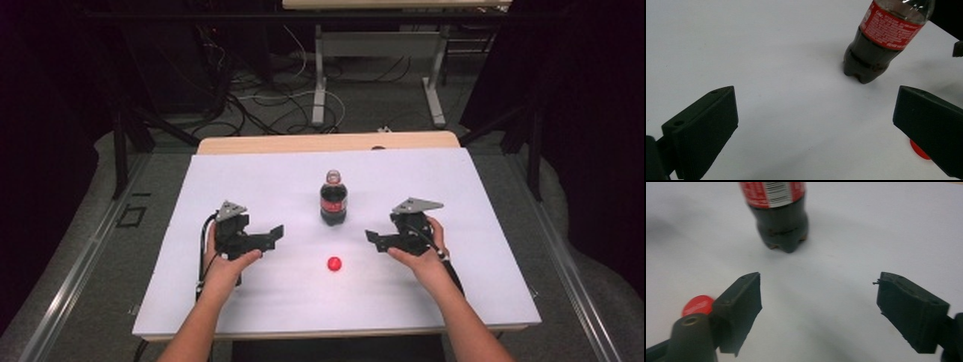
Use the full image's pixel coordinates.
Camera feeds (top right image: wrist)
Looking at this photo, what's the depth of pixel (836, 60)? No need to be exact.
250 mm from the camera.

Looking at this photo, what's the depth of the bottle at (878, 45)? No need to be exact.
187 mm from the camera.

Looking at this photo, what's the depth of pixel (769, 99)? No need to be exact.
178 mm from the camera.

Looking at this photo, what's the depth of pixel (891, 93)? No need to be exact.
235 mm from the camera.

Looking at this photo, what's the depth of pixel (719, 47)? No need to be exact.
205 mm from the camera.

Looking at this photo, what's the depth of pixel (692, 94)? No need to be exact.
159 mm from the camera.

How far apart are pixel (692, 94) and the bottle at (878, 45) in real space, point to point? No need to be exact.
~205 mm

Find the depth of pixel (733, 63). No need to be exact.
The camera is 196 mm from pixel (733, 63).

